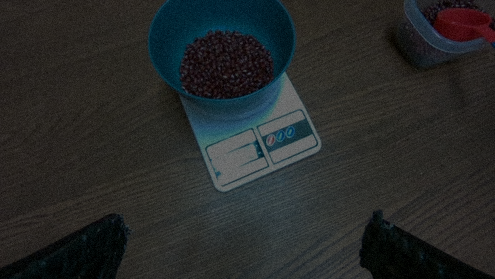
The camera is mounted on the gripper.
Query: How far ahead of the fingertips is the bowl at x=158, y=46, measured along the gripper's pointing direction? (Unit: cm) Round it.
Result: Looks like 24 cm.
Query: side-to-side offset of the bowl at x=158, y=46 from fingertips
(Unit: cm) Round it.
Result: That's 11 cm left.
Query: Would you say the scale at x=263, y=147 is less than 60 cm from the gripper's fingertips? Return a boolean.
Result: true
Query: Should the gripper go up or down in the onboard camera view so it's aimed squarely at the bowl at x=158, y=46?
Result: Head up to aim at the bowl at x=158, y=46.
